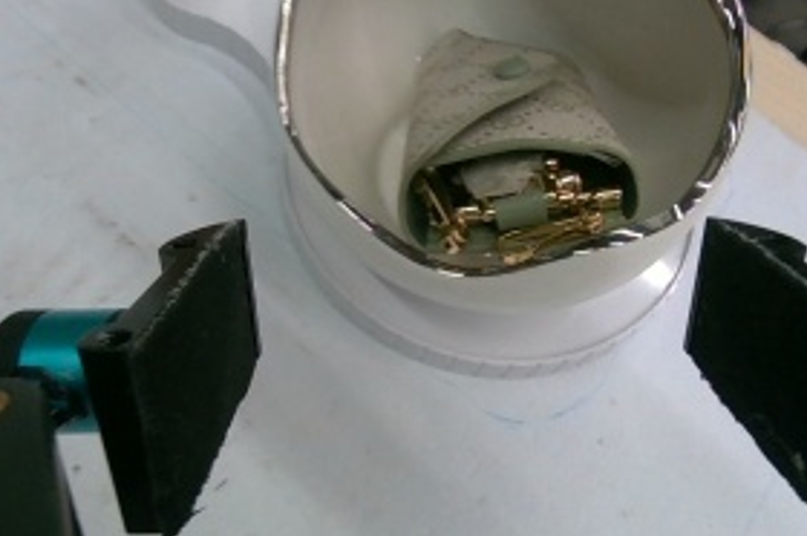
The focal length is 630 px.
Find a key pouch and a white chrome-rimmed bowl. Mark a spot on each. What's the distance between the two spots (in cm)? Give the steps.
Key pouch: at (520, 185), depth ≈ 15.3 cm
White chrome-rimmed bowl: at (629, 10), depth ≈ 18.0 cm
Difference across the image ≈ 6.6 cm
Depth difference = 18.0 − 15.3 = 2.7 cm
Distance = √(difference across the image² + depth difference²) = √(6.6² + 2.7²) = 7.1 cm
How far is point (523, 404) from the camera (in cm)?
22.4
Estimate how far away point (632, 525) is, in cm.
21.4
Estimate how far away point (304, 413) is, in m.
0.210
